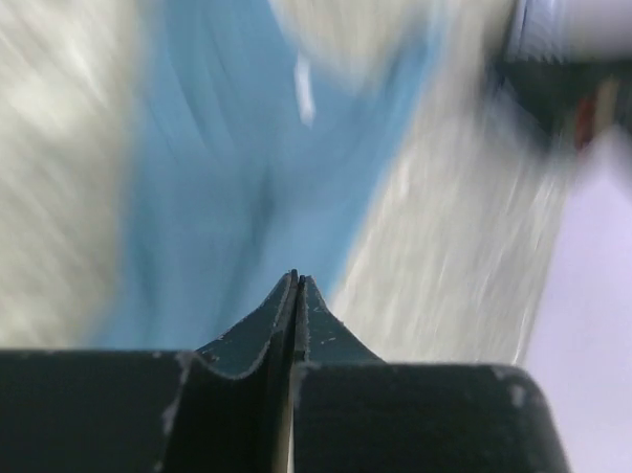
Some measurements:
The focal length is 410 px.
Which lies at the greater depth: pixel <126, 206> or pixel <341, 145>?
Pixel <341, 145>.

Which lies at the greater depth: pixel <579, 444> or pixel <470, 441>?
Pixel <579, 444>.

Which lies at the greater depth: pixel <140, 305> or pixel <444, 124>?
Pixel <444, 124>.

What's the z-distance of pixel <276, 311> from the camera?
Around 105 millimeters.

